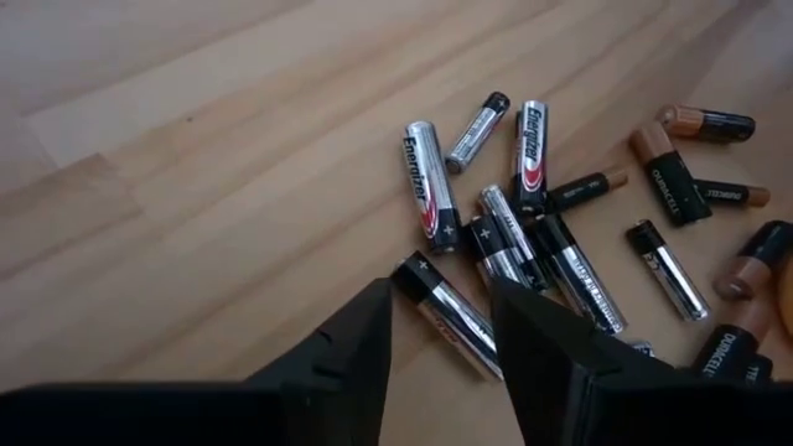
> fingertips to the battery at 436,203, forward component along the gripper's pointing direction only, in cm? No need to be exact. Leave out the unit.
4
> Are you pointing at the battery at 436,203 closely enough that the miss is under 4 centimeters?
Yes
